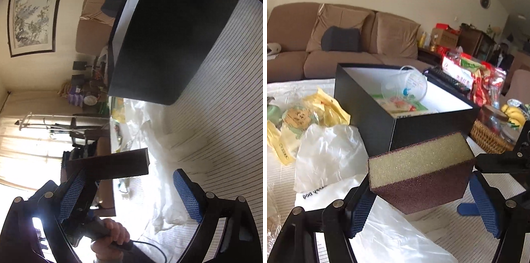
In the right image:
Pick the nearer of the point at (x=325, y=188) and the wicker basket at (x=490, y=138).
Looking at the point at (x=325, y=188) and the wicker basket at (x=490, y=138), the camera sits closer to the point at (x=325, y=188).
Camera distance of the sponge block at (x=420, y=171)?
The sponge block at (x=420, y=171) sits 9.2 cm from the camera.
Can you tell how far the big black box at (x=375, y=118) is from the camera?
In camera coordinates, the big black box at (x=375, y=118) has a depth of 24.6 cm.
